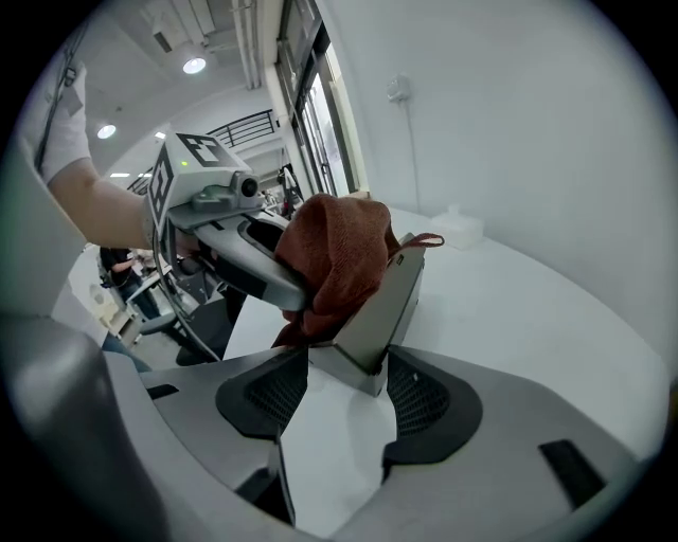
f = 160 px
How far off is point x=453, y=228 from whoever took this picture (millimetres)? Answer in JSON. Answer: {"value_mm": 294}
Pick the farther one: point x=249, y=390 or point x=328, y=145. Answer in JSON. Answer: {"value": "point x=328, y=145"}
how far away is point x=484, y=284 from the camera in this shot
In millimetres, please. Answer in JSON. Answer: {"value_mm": 210}
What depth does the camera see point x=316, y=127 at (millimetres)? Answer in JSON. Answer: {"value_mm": 1928}
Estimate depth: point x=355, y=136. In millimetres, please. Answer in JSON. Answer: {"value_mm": 1313}
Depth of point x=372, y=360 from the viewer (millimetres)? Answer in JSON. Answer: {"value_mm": 100}
